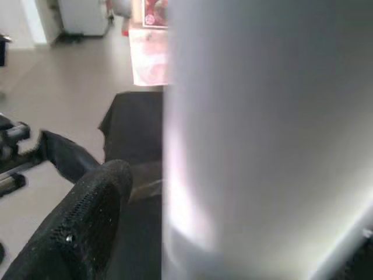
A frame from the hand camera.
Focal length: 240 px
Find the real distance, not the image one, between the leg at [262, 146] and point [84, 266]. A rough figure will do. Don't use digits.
six centimetres
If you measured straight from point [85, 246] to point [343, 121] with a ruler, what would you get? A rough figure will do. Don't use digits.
seven centimetres
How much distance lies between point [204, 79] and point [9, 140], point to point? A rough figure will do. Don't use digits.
nineteen centimetres
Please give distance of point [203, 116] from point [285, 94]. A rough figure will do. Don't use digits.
two centimetres
